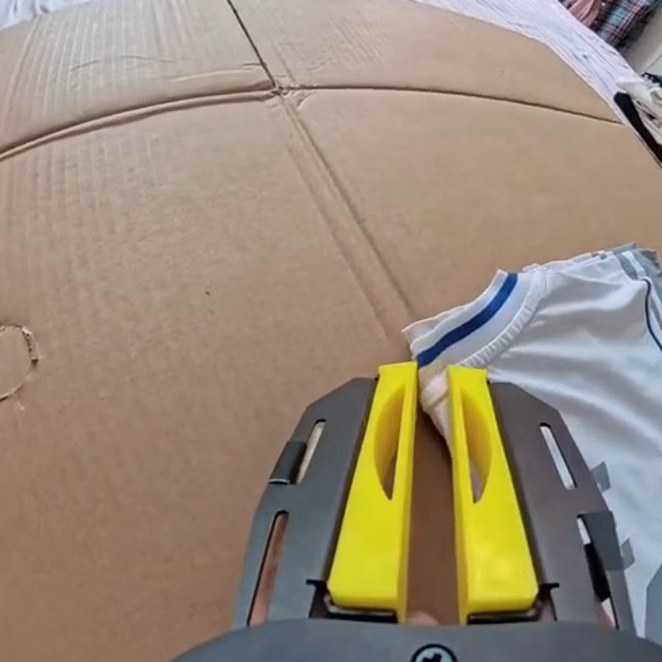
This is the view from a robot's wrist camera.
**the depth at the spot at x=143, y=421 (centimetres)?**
The depth is 19cm.

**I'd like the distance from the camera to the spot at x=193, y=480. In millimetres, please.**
The spot at x=193, y=480 sits about 188mm away.

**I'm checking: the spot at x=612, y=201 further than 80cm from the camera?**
no

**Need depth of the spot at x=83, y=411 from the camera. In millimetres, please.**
It's 188mm away.

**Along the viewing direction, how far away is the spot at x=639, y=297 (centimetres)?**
29cm.

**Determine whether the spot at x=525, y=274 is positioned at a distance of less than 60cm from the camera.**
yes

